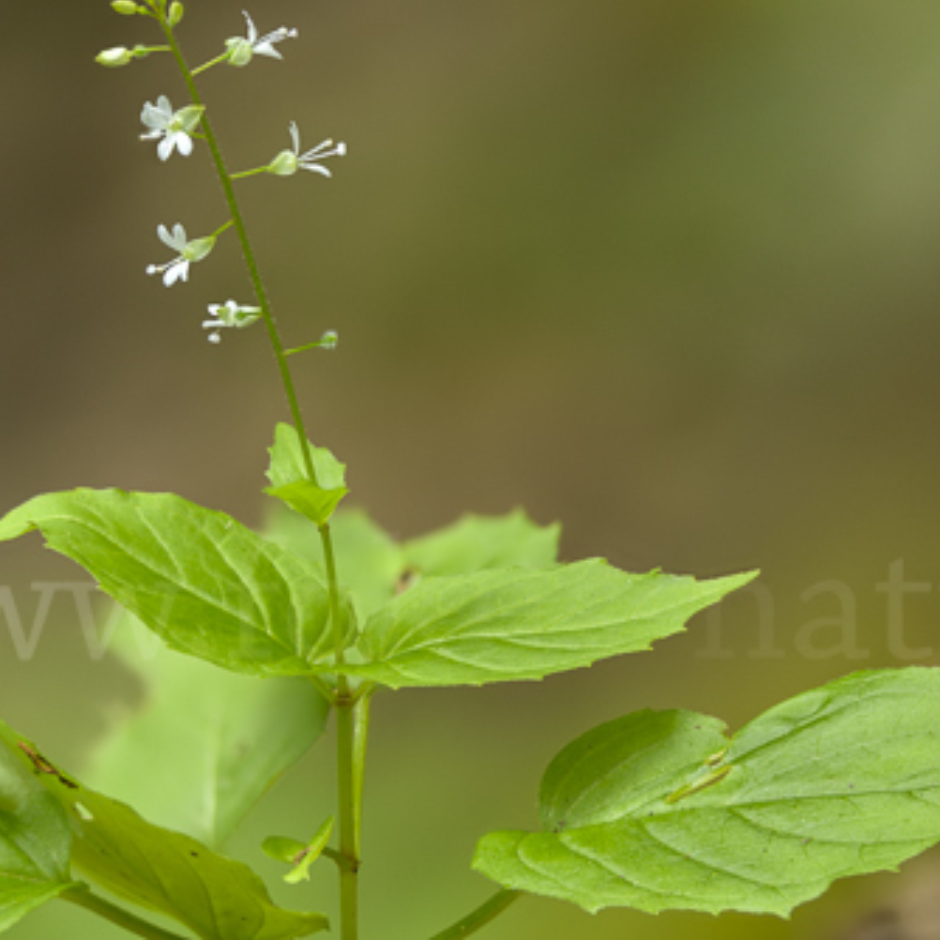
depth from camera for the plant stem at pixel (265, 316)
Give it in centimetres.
approximately 18.0 cm
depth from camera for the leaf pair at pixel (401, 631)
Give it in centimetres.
approximately 19.3 cm
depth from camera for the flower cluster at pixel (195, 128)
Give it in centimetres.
approximately 18.8 cm
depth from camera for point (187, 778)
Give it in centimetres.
approximately 23.3 cm
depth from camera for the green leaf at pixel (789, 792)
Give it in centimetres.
approximately 18.4 cm
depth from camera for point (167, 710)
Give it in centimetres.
approximately 24.3 cm
